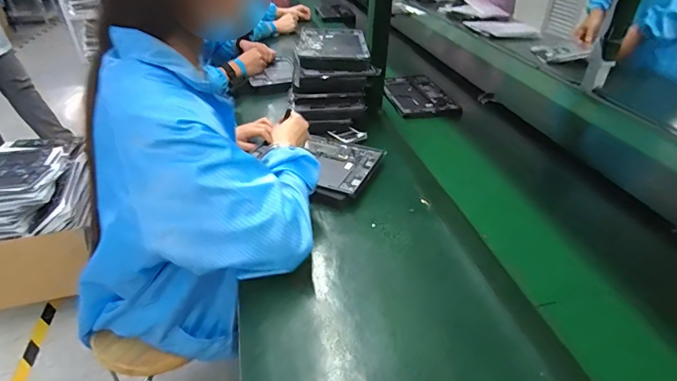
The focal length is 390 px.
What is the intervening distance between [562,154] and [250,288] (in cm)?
157.1

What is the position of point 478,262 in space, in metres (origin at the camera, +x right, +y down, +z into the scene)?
(0.214, 0.110, 0.608)

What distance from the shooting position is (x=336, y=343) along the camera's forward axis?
49.0cm

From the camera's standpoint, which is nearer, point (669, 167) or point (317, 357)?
point (317, 357)

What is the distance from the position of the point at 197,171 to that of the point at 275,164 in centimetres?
16.7

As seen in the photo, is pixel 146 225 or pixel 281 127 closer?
pixel 146 225

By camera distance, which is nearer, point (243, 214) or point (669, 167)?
point (243, 214)

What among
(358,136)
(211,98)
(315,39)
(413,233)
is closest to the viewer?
(211,98)

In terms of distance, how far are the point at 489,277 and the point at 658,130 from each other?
120.8cm

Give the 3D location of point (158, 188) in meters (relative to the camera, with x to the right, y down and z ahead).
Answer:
(-0.223, -0.003, 0.483)

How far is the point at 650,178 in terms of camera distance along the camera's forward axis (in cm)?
148.8

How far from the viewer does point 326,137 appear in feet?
2.914

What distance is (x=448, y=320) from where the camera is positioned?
535 millimetres

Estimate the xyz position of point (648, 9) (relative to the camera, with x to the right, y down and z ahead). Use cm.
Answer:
(100.0, -58.3, 128.5)

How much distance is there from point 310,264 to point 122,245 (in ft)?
0.881

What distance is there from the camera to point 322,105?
95.0 centimetres

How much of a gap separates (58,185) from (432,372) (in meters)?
1.477

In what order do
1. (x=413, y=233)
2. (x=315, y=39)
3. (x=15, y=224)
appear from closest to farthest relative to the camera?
(x=413, y=233)
(x=315, y=39)
(x=15, y=224)

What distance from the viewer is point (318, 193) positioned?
2.336 feet

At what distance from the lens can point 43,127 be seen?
2.095 metres

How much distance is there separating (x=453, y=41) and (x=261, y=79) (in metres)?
1.382

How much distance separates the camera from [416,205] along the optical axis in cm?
71.5

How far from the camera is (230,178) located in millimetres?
502
